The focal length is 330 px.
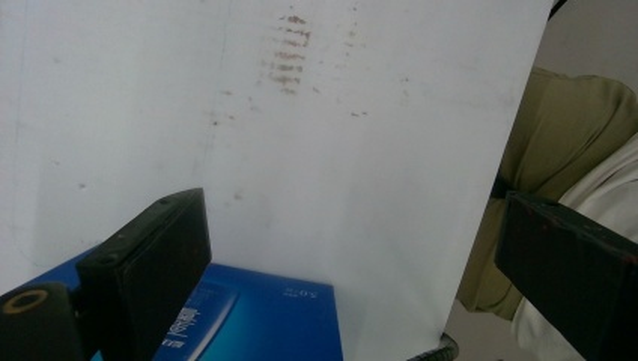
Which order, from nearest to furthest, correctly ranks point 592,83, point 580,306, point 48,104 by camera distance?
point 580,306 < point 48,104 < point 592,83

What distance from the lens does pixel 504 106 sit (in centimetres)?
36.0

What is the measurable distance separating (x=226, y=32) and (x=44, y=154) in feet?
0.73

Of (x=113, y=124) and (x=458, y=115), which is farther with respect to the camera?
(x=458, y=115)

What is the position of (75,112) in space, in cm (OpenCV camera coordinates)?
(-24.3, -6.9, 32.4)

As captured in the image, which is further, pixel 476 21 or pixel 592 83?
pixel 592 83

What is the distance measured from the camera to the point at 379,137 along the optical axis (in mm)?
351

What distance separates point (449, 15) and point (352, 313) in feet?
1.12

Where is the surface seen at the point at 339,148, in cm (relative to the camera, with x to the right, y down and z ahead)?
(2.1, -3.5, 34.7)

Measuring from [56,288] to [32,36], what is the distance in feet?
1.23

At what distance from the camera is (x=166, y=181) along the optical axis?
338mm

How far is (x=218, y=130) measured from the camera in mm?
332

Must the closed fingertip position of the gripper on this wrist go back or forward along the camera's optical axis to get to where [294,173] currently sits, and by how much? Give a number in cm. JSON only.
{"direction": "forward", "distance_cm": 23.3}

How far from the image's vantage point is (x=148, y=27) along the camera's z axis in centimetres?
31.5

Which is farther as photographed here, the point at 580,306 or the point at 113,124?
the point at 113,124

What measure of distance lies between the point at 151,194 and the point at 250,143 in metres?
0.12

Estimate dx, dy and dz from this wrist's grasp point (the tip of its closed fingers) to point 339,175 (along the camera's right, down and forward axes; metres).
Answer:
(0.012, -0.014, 0.238)

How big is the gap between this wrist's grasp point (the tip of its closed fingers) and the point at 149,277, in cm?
6.5

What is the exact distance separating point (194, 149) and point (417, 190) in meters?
0.24

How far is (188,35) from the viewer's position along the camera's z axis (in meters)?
0.32

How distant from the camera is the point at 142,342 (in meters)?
0.07

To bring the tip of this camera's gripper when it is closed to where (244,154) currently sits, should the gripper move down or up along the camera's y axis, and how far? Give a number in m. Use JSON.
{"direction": "up", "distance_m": 0.035}

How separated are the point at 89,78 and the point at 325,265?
1.008 ft

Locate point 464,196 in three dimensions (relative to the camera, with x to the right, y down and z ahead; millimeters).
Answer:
(165, 17, 370)

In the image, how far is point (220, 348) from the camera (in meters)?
0.22

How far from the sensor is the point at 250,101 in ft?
1.08

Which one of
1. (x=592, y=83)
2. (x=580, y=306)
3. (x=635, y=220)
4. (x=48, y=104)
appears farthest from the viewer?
(x=592, y=83)
